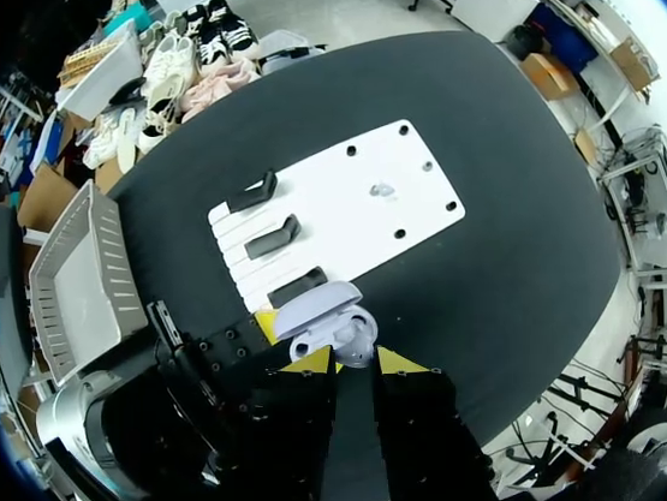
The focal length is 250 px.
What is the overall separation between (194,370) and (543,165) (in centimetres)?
54.1

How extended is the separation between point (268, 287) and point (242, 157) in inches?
7.02

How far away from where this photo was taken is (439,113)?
32.2cm

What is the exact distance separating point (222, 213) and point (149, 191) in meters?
0.156

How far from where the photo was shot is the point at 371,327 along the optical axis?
0.112 m

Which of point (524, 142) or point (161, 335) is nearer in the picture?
point (161, 335)

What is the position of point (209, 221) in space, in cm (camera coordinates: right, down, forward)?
(-16.4, -3.8, 30.6)

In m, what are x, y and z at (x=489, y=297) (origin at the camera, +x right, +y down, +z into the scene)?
(0.211, 0.064, 0.294)

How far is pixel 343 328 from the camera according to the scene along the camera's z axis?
0.373 feet

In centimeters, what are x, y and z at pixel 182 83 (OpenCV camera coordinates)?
(-46.4, -49.2, 53.3)

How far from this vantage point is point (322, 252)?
293mm

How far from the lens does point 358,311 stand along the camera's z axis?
114mm

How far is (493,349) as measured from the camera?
0.287 meters

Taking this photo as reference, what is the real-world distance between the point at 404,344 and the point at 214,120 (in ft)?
1.373

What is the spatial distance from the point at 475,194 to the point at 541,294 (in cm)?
19.7

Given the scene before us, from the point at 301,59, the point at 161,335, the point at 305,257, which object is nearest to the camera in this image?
the point at 161,335

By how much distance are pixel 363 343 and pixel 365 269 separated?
0.185 meters

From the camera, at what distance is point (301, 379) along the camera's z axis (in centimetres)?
8.6

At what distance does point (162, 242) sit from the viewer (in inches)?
12.00

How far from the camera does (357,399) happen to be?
0.925 feet

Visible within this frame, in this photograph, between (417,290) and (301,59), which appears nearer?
(417,290)

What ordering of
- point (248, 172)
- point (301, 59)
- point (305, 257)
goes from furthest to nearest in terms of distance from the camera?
1. point (301, 59)
2. point (248, 172)
3. point (305, 257)

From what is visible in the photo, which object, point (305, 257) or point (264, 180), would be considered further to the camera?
point (305, 257)
